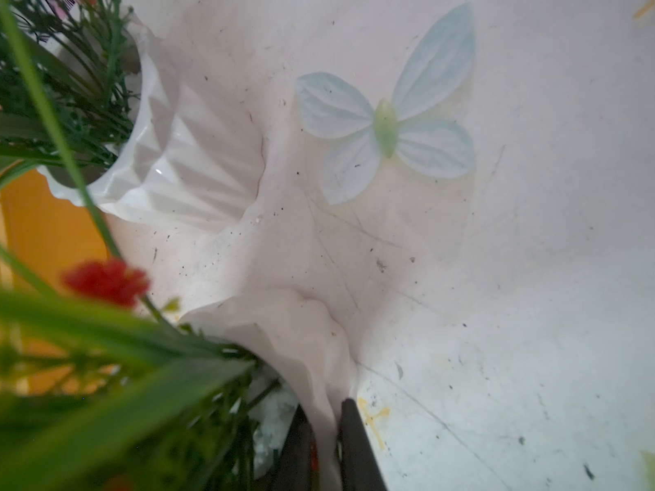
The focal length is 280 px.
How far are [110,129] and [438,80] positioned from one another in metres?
0.17

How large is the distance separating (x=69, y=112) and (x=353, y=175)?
0.13 meters

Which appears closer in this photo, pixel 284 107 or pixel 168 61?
pixel 168 61

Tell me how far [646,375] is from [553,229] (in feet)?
0.22

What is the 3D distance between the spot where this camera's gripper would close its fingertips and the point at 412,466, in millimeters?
89

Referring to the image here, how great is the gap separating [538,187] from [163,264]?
0.813ft

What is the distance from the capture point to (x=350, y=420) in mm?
80

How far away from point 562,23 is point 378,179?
110 millimetres

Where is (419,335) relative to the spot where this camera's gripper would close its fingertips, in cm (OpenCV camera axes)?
(5.1, -0.8, 5.5)

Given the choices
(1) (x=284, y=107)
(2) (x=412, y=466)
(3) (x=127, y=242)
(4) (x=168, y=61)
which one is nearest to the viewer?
(4) (x=168, y=61)

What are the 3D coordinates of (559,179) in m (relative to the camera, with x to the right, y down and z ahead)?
(0.111, -0.029, 0.135)

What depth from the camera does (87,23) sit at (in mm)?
107

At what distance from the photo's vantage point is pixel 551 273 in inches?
5.20

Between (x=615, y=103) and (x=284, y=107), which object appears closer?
(x=615, y=103)

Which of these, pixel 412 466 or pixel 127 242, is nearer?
pixel 412 466

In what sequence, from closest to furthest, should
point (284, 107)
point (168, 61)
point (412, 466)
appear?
point (168, 61) → point (412, 466) → point (284, 107)

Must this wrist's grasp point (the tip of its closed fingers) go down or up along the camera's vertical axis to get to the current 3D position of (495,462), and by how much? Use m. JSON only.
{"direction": "down", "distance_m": 0.045}

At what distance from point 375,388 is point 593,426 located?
9.7cm

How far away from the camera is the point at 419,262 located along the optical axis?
15.2 cm

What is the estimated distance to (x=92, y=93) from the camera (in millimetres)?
113

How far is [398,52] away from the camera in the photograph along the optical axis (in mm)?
167

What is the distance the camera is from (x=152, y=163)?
0.12 meters

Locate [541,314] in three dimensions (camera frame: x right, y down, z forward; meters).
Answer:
(0.102, 0.031, 0.132)

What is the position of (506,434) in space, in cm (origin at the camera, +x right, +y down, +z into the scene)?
(8.7, 8.6, 13.2)

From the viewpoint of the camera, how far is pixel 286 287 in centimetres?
17.7

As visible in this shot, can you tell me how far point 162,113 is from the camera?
119 millimetres

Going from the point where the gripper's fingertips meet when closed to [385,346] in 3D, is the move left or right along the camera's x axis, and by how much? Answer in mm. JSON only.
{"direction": "right", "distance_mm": 34}
